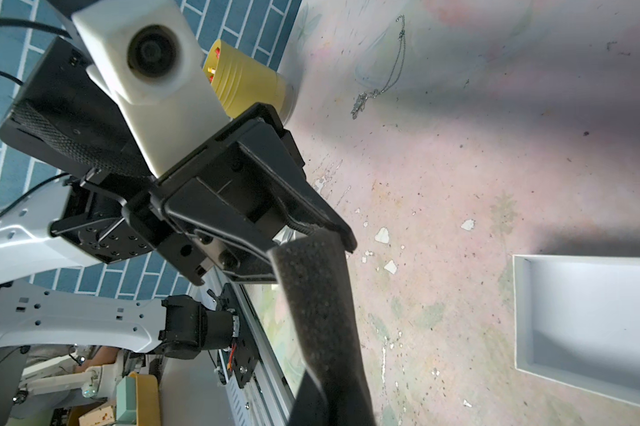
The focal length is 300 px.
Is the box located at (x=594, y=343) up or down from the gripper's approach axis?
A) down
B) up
A) down
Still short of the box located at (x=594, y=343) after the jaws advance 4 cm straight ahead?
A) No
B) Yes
B) Yes
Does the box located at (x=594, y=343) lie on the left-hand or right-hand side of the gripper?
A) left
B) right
B) right
